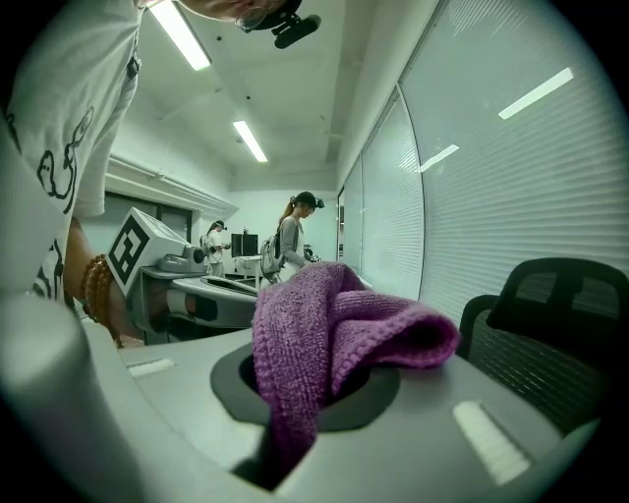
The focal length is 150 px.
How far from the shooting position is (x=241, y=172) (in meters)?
4.140

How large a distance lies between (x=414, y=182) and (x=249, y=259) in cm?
303.3

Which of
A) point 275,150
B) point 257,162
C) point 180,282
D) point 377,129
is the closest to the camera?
point 180,282

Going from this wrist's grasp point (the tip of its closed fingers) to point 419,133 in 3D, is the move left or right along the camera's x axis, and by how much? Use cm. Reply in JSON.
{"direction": "right", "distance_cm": 67.1}

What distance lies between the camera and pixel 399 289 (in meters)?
0.965

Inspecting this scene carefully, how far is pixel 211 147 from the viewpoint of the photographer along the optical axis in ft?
9.737

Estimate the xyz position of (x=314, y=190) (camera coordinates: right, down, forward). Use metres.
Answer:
(0.087, -1.633, 4.110)

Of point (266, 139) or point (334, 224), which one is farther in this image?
point (334, 224)

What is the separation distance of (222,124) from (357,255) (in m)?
3.663

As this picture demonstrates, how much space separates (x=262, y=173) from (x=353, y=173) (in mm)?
3014

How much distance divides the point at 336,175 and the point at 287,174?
56.98 inches

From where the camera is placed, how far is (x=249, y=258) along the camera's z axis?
298.9 cm

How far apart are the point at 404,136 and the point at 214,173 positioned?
4.364m

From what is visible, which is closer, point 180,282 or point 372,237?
point 180,282

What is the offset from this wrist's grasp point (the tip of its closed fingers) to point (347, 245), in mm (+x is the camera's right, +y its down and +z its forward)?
(667, -85, 2609)

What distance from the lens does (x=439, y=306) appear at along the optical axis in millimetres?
577

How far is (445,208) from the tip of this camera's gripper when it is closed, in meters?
0.840

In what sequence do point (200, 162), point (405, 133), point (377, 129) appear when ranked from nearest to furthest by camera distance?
1. point (405, 133)
2. point (377, 129)
3. point (200, 162)

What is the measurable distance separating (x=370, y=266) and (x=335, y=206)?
2884 millimetres

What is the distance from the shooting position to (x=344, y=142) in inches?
108.49

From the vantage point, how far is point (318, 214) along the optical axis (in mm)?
4129

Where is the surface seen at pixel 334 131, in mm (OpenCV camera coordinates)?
(493, -2515, 2728)

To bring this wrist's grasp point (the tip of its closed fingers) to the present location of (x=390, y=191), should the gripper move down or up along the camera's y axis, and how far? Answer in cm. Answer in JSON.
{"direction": "up", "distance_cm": 52.4}

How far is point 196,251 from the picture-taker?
15.3cm

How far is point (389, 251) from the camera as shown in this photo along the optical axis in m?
1.156

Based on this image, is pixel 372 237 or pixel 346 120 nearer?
pixel 372 237

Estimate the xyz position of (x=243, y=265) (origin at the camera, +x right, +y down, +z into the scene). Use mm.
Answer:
(-1754, 485, 3576)
